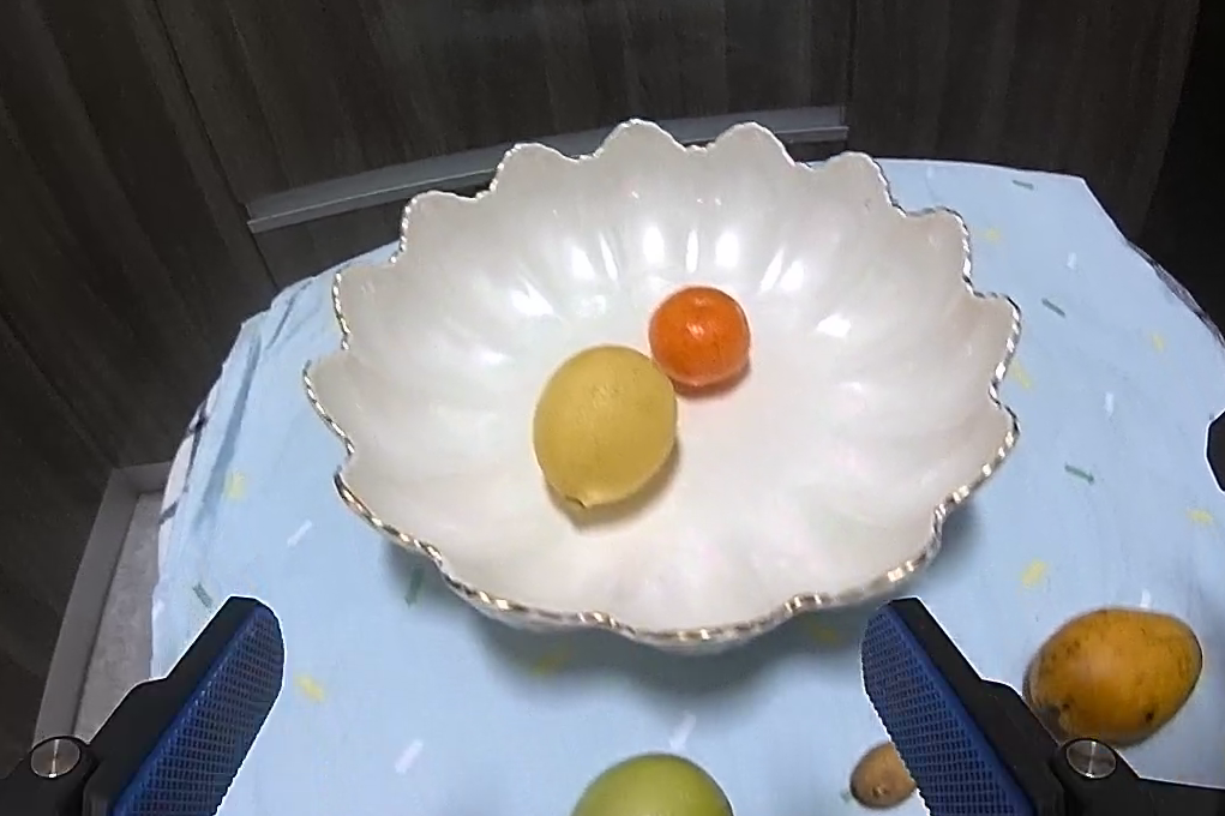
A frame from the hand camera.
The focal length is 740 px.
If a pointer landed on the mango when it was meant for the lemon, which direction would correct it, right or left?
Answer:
Left.
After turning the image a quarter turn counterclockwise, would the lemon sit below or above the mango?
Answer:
Below.
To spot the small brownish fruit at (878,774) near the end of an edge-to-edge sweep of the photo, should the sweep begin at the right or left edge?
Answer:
Left.
